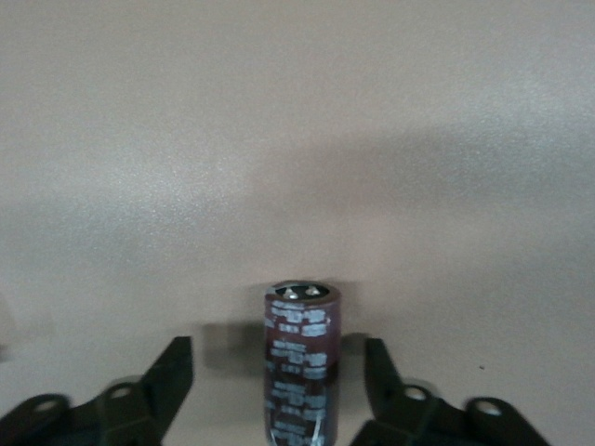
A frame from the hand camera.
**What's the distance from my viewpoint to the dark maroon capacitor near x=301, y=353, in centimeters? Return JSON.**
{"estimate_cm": 12.8}

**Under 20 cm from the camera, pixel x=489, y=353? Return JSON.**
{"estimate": true}

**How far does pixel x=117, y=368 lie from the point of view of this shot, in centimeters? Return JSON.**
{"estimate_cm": 16.7}

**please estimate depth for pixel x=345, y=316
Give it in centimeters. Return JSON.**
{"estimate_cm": 15.5}

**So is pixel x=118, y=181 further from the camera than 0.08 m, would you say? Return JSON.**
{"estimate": true}

